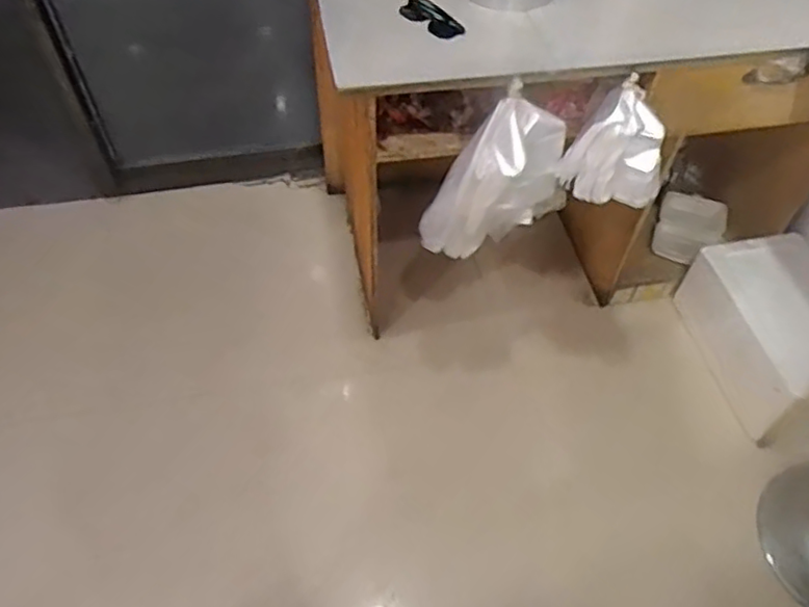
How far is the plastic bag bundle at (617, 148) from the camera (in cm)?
116.8
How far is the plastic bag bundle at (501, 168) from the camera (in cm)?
120.6
